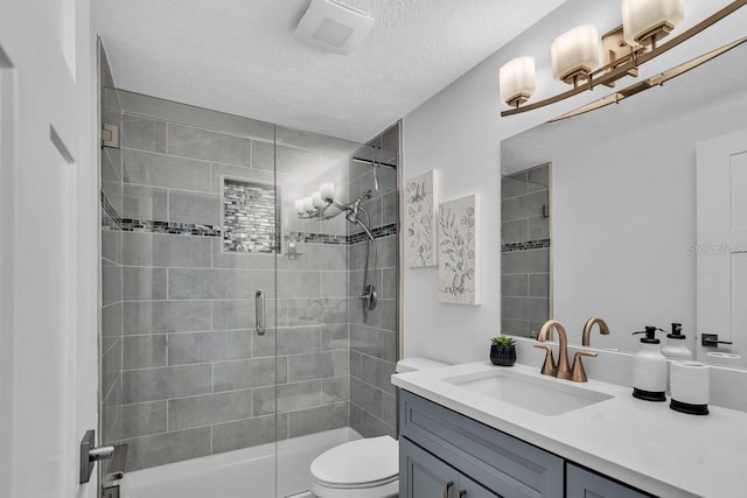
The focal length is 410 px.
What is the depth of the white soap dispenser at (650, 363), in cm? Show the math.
Opposite edges: (651, 325), (649, 401)
Real size: about 23.3 cm
Size in pixels = sqrt((651 - 649)^2 + (401 - 325)^2) = 76 px
Distance from the camera = focal length * real size / size in pixels = 410 * 23.3 / 76 = 125.7 cm
